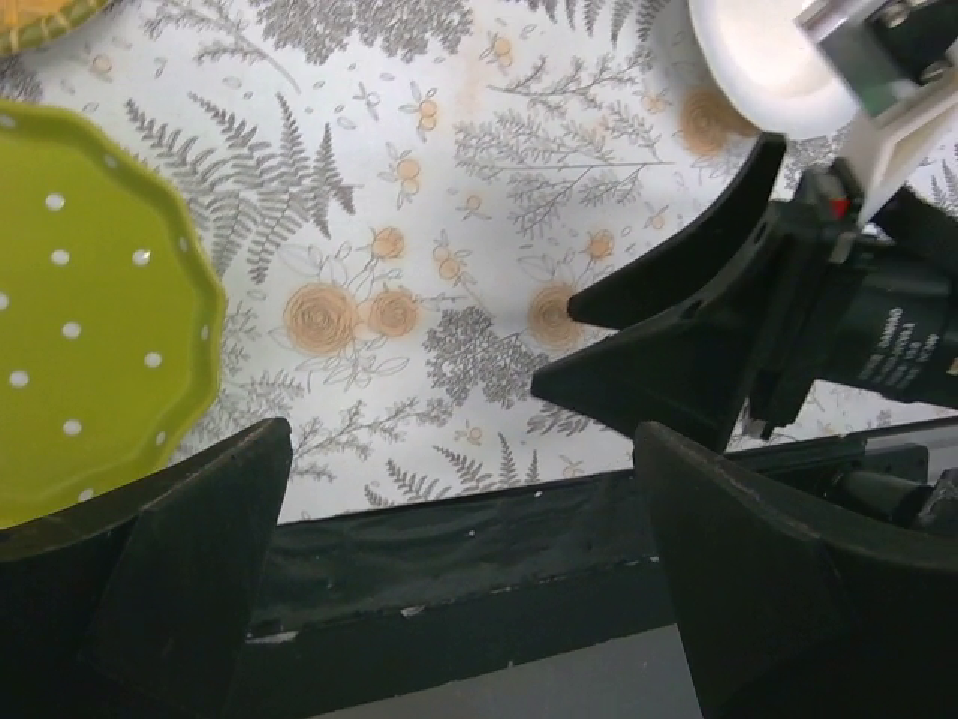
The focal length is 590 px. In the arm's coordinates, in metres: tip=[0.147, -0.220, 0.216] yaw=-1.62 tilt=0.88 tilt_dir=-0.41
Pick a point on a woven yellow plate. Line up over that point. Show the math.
Woven yellow plate: pixel (32, 23)
Going straight down, the gripper lands at: (330, 373)
Error right in the picture ≈ -0.129 m
Error up in the picture ≈ 0.158 m
Picture right, in the arm's axes = (cos(yaw), sin(yaw)) = (cos(-1.62), sin(-1.62)) = (-0.049, -0.999)
Picture up, in the arm's axes = (-sin(yaw), cos(yaw)) = (0.999, -0.049)
Move = error right × picture right + error up × picture up = -0.129 × (-0.049, -0.999) + 0.158 × (0.999, -0.049) = (0.164, 0.121) m
Target = tip + move = (0.147, -0.220) + (0.164, 0.121) = (0.311, -0.099) m
Length of the move = √(0.164² + 0.121²) = 0.204 m
Already lined up (within 0.02 m)? 0.204 ≥ 0.02, so no
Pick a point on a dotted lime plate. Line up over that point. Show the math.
Dotted lime plate: pixel (111, 292)
Going straight down, the gripper lands at: (330, 373)
Error right in the picture ≈ -0.105 m
Error up in the picture ≈ 0.043 m
Picture right, in the arm's axes = (cos(yaw), sin(yaw)) = (cos(-1.62), sin(-1.62)) = (-0.049, -0.999)
Picture up, in the arm's axes = (-sin(yaw), cos(yaw)) = (0.999, -0.049)
Move = error right × picture right + error up × picture up = -0.105 × (-0.049, -0.999) + 0.043 × (0.999, -0.049) = (0.048, 0.103) m
Target = tip + move = (0.147, -0.220) + (0.048, 0.103) = (0.195, -0.117) m
Length of the move = √(0.048² + 0.103²) = 0.114 m
Already lined up (within 0.02 m)? 0.114 ≥ 0.02, so no
